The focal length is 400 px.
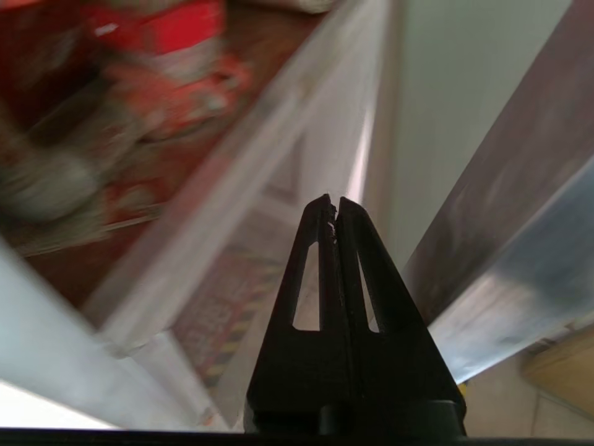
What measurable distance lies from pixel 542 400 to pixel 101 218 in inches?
56.58

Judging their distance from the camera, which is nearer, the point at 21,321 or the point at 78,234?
the point at 21,321

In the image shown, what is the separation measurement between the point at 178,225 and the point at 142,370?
130mm

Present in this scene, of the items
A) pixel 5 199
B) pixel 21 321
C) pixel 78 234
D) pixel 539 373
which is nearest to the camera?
pixel 21 321

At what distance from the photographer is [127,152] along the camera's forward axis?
0.329 metres

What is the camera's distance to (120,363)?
0.297 m

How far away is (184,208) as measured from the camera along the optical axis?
31.2cm

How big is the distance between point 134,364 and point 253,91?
0.821 feet

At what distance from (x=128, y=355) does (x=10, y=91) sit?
0.202 meters

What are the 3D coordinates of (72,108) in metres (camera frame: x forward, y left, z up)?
(0.310, 0.170, 0.087)

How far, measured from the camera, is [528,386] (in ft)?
4.155

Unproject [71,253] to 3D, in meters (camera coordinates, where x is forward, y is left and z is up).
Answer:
(0.282, 0.157, -0.021)

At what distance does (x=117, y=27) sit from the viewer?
0.269m

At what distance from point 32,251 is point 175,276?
97mm

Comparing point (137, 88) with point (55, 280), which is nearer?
point (55, 280)

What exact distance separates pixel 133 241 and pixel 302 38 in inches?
10.09

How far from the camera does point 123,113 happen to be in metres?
0.313

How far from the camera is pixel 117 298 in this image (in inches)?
10.63

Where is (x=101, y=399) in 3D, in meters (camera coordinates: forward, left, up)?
(0.294, 0.142, -0.128)

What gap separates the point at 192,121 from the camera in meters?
0.340

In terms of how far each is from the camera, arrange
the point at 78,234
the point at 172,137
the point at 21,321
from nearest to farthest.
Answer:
the point at 21,321 < the point at 78,234 < the point at 172,137

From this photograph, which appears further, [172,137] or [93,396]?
[172,137]

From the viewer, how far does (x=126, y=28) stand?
0.268 metres
